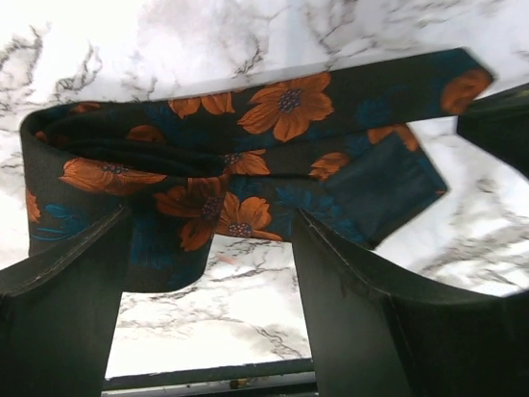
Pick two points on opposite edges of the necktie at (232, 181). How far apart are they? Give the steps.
Actual size ≈ 19.8 cm
Endpoints: (27, 210), (425, 154)
Size in pixels = √((425 - 27)² + (210 - 154)²) = 402 px
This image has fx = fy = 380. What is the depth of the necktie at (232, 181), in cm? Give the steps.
Distance = focal length · actual size / size in pixels = 380 · 19.8 / 402 = 18.7 cm
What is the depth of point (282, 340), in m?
0.26
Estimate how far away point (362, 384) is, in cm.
7.4
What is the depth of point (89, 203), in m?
0.15
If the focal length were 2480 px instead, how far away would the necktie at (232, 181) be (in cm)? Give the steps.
Distance = focal length · actual size / size in pixels = 2480 · 19.8 / 402 = 122.1 cm
